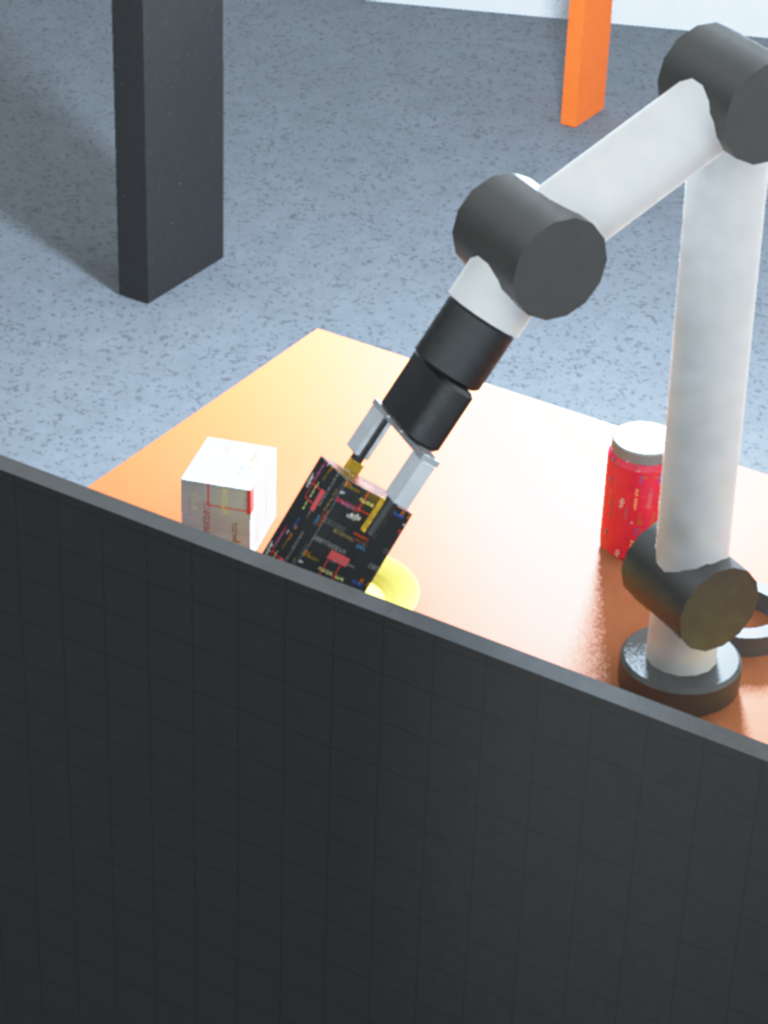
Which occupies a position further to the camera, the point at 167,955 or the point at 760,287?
the point at 760,287

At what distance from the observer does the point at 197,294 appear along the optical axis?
4710mm

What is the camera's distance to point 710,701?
2.437 metres

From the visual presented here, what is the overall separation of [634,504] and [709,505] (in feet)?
0.979

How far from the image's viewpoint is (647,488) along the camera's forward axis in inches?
103.36

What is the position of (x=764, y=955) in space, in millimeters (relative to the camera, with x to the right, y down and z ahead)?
(300, 349, 1969)

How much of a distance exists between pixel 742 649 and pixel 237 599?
0.645 meters

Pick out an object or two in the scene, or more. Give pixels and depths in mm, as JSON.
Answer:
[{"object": "box", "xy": [230, 491], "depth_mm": 2622}]

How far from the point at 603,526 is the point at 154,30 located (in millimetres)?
2035

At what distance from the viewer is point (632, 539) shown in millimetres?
2660

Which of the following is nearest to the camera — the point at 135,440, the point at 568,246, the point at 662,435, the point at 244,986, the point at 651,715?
the point at 651,715

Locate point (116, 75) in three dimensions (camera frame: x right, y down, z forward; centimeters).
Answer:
(-47.7, -77.9, 446.0)

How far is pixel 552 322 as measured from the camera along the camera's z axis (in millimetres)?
4661

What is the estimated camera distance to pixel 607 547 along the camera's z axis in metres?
2.684

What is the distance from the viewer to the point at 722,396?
2279mm

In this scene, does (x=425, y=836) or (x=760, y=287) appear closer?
(x=425, y=836)

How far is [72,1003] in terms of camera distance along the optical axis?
8.199ft

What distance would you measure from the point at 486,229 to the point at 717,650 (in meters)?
0.573
